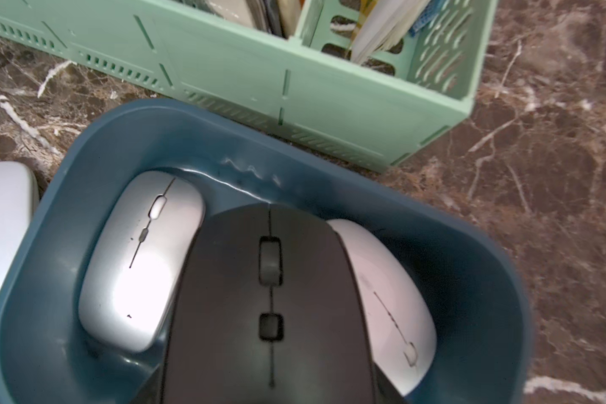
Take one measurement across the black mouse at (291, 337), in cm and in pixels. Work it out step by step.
Physical size ≈ 5.4 cm
Edge pixels: (169, 337), (367, 337)
Size in the image = 367 - 169 = 198 px
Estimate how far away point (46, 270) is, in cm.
15.0
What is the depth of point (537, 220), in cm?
20.9
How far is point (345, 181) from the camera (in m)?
0.143
